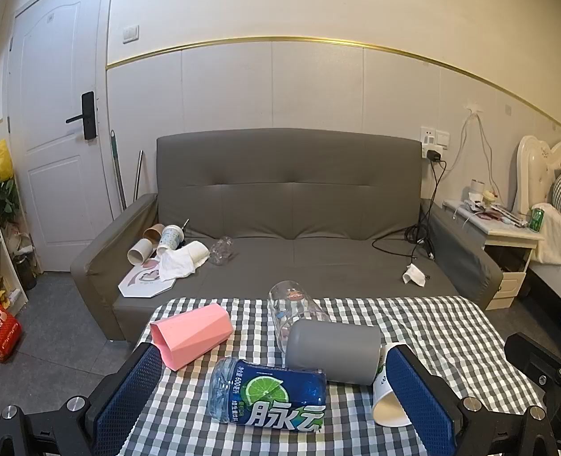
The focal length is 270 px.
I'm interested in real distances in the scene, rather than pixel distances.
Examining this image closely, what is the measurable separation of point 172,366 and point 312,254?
764 mm

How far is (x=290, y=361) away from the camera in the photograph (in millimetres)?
273

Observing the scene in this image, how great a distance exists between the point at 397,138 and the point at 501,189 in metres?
0.80

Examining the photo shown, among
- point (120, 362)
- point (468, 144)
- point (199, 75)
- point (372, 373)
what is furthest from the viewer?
point (468, 144)

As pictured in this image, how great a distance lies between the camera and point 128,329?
771mm

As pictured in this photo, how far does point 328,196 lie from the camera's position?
3.647 ft

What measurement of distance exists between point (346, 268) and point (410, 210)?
18.24 inches

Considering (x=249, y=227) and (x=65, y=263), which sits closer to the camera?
(x=249, y=227)

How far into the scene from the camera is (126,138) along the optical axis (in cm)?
113.5

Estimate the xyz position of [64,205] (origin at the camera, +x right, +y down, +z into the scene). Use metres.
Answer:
(-1.261, -0.190, 1.250)

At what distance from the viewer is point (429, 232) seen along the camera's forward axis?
1.05m

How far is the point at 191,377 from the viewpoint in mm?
287

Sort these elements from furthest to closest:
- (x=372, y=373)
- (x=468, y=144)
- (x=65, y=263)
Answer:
(x=65, y=263) → (x=468, y=144) → (x=372, y=373)

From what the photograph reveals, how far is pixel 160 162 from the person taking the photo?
1.09 metres

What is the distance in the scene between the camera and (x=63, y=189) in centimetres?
121.2

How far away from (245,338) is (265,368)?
0.416 ft

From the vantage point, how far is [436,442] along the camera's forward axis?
0.05 meters

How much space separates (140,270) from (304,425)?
2.829ft

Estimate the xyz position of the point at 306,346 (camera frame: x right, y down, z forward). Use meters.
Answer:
(0.029, 0.125, 0.271)

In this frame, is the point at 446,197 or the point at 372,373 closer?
the point at 372,373

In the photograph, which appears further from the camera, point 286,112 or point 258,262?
point 286,112

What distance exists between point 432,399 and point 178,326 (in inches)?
11.50

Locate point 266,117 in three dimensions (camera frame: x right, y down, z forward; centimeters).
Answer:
(-5.9, -48.2, 112.6)
